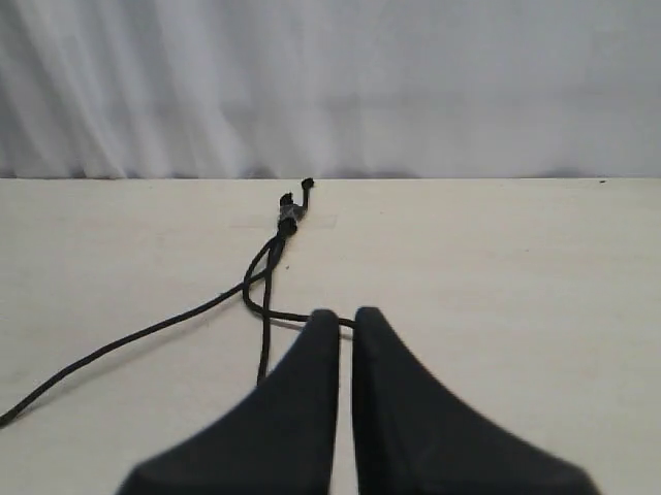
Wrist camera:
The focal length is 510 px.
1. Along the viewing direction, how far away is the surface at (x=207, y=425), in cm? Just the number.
41.1
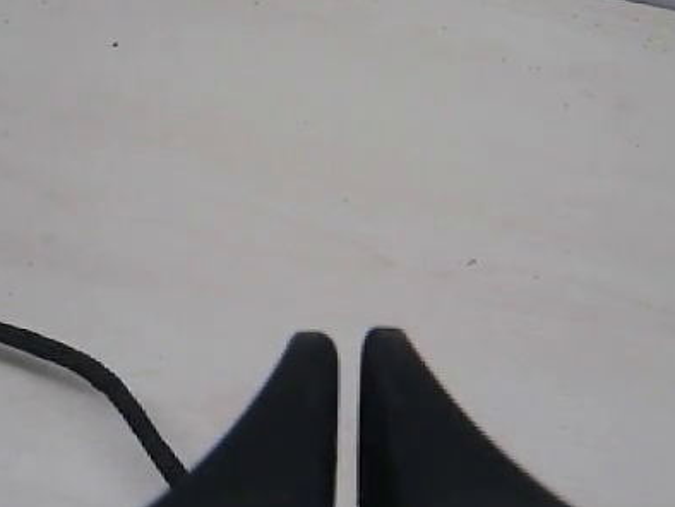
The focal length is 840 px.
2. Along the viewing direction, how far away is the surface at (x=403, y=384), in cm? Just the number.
9.9
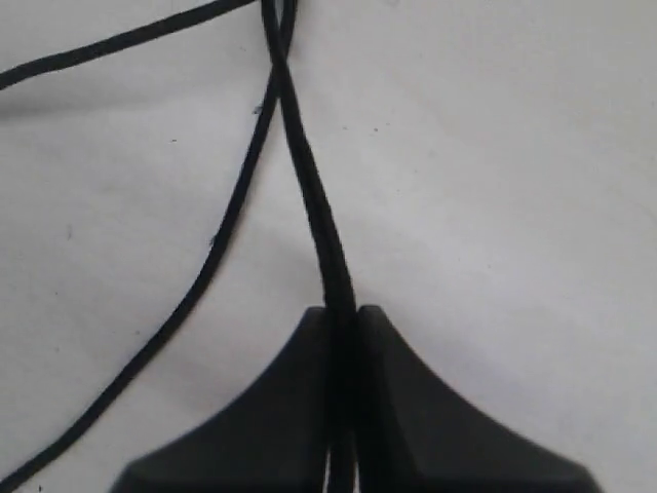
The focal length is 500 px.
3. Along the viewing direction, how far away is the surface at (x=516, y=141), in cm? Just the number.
26.3
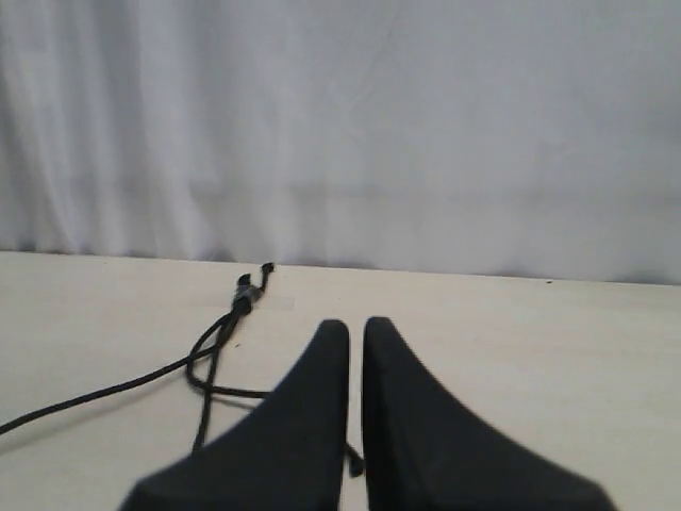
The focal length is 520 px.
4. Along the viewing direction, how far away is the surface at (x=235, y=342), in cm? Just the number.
58.1
